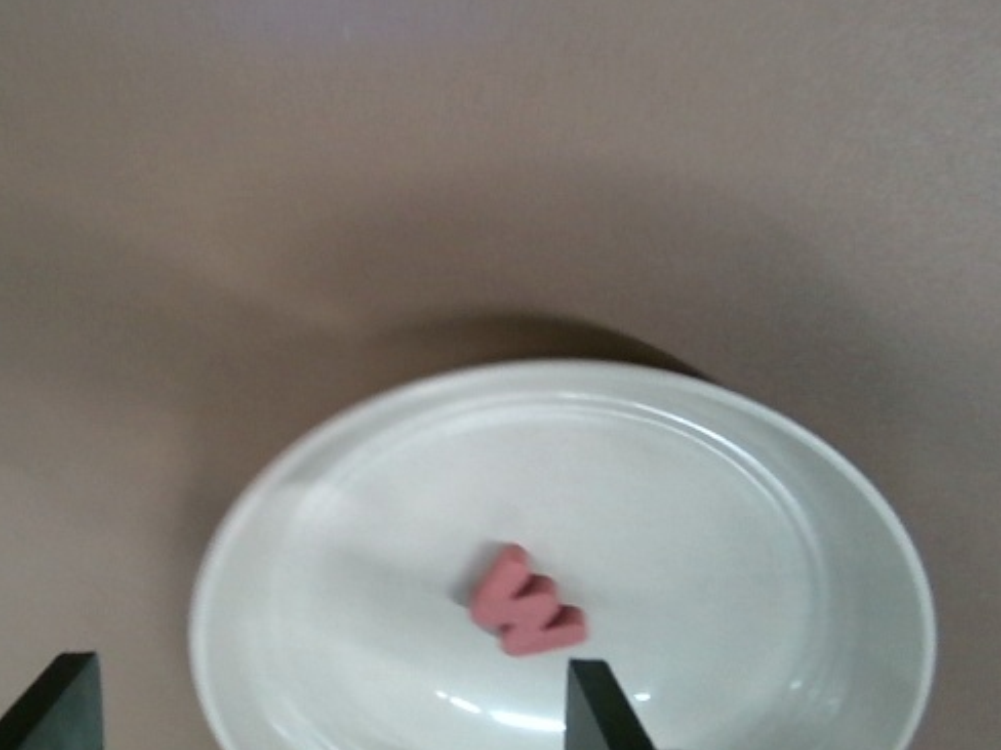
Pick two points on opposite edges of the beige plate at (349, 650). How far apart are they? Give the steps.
Physical size ≈ 19.1 cm
Edges: (195, 682), (911, 545)
Size in pixels = √((911 - 195)² + (682 - 545)²) = 729 px
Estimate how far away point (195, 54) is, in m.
0.180
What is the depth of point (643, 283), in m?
0.193
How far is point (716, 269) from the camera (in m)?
0.190
